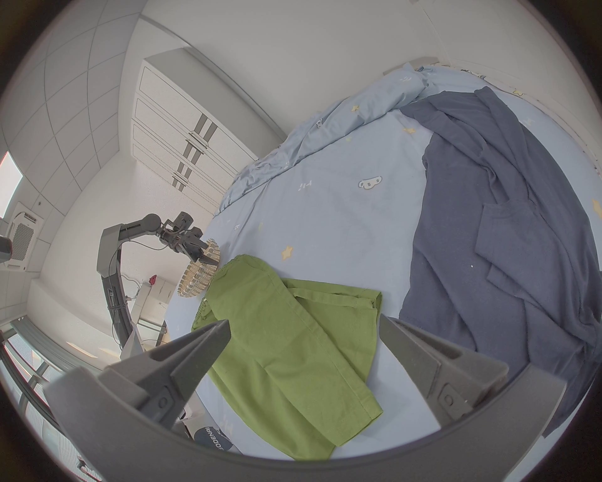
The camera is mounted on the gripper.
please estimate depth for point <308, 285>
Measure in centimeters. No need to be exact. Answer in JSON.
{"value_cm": 26}
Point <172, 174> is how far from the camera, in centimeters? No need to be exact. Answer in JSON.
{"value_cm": 175}
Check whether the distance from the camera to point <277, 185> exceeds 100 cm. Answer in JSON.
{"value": false}
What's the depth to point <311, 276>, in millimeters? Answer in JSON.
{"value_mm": 282}
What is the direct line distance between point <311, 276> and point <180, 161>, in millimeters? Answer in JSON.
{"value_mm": 2144}
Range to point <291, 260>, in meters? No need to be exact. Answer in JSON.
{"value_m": 0.34}
